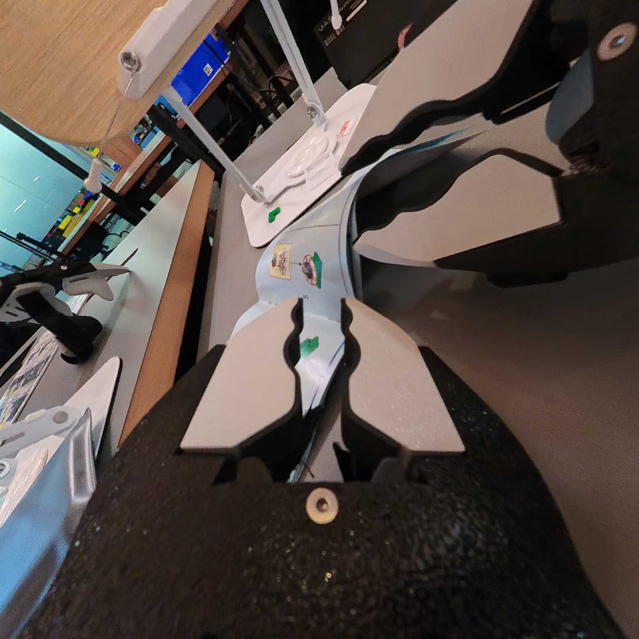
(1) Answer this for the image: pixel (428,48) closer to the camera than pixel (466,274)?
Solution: Yes.
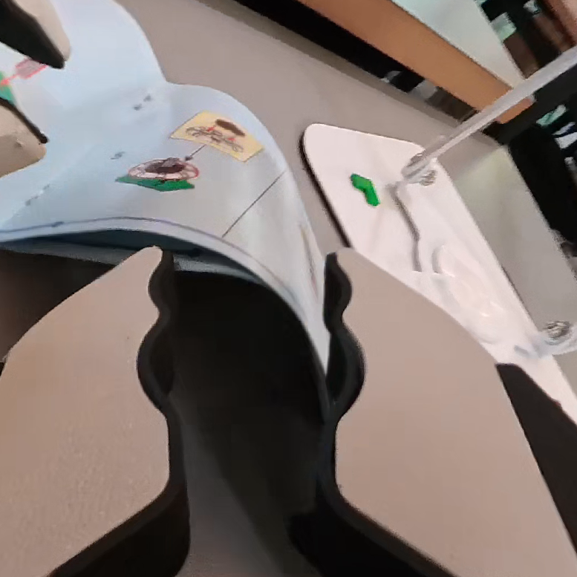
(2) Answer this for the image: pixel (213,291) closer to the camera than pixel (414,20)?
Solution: Yes.
